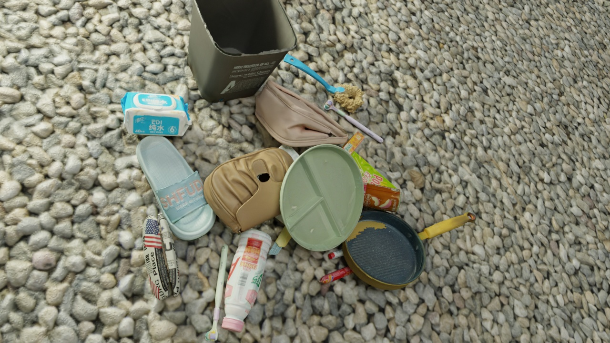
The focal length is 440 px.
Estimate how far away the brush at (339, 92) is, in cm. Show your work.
Edges: (287, 53), (357, 109)
Real size across the line of sight ≈ 24.1 cm
Size in pixels = √((357 - 287)² + (109 - 53)²) = 90 px
Depth = focal length · real size / size in pixels = 440 · 24.1 / 90 = 117.8 cm
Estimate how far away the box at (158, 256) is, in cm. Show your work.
Edges: (151, 215), (167, 297)
Real size across the line of sight ≈ 15.8 cm
Size in pixels = √((167 - 151)² + (297 - 215)²) = 84 px
Depth = focal length · real size / size in pixels = 440 · 15.8 / 84 = 82.8 cm
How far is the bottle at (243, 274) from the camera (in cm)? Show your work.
Edges: (258, 230), (229, 330)
Real size across the line of sight ≈ 20.9 cm
Size in pixels = √((258 - 229)² + (330 - 230)²) = 104 px
Depth = focal length · real size / size in pixels = 440 · 20.9 / 104 = 88.4 cm
